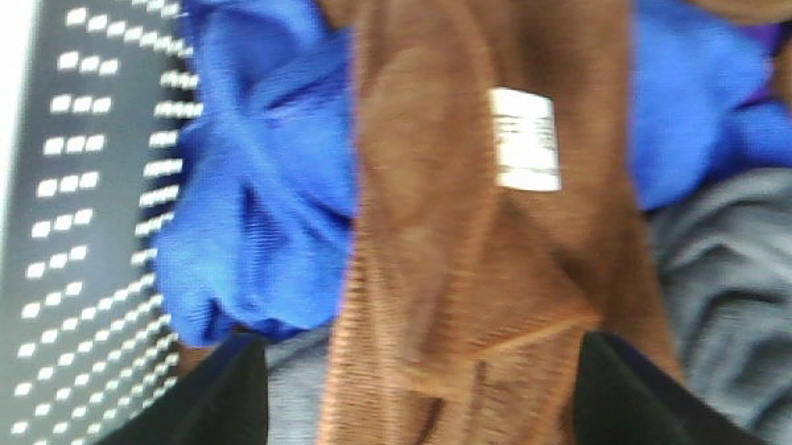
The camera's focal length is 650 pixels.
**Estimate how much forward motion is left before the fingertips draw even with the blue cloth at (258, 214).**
4.0 inches more.

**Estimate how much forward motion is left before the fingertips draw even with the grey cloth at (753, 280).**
3.9 inches more.

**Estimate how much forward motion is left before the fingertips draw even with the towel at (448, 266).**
1.4 inches more.

